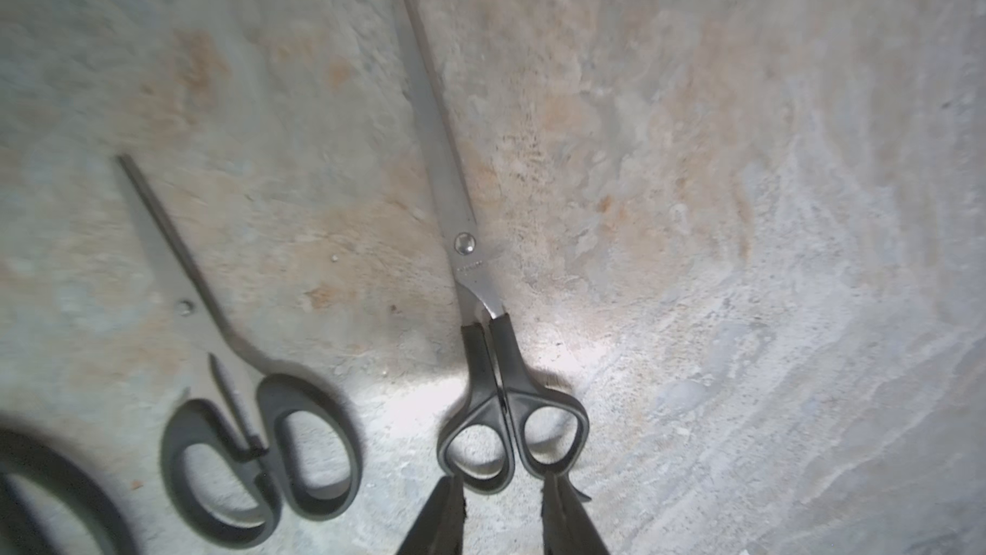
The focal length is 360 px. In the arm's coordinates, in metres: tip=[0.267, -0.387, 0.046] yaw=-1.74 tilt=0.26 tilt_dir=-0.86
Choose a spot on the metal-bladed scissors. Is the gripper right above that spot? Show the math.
Metal-bladed scissors: pixel (504, 398)
Spot straight below the gripper: (498, 415)
Gap right in the image ≈ 0.002 m
Gap up in the image ≈ 0.004 m
Image right, in the arm's axes = (cos(yaw), sin(yaw)) = (cos(-1.74), sin(-1.74)) = (-0.168, -0.986)
Image up, in the arm's axes = (-sin(yaw), cos(yaw)) = (0.986, -0.168)
Move = gap right × image right + gap up × image up = 0.002 × (-0.168, -0.986) + 0.004 × (0.986, -0.168) = (0.004, -0.003) m
New position = tip + move = (0.267, -0.387) + (0.004, -0.003) = (0.271, -0.390) m
Distance to move = √(0.004² + (-0.003)²) = 0.005 m
Lined up (within 0.02 m)? 0.005 < 0.02, so yes
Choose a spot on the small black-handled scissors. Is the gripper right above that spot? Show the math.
Small black-handled scissors: pixel (244, 430)
Spot straight below the gripper: (498, 415)
Gap right in the image ≈ -0.078 m
Gap up in the image ≈ 0.001 m
Image right, in the arm's axes = (cos(yaw), sin(yaw)) = (cos(-1.74), sin(-1.74)) = (-0.168, -0.986)
Image up, in the arm's axes = (-sin(yaw), cos(yaw)) = (0.986, -0.168)
Move = gap right × image right + gap up × image up = -0.078 × (-0.168, -0.986) + 0.001 × (0.986, -0.168) = (0.014, 0.077) m
New position = tip + move = (0.267, -0.387) + (0.014, 0.077) = (0.281, -0.310) m
Distance to move = √(0.014² + 0.077²) = 0.078 m
Lined up (within 0.02 m)? 0.078 ≥ 0.02, so no
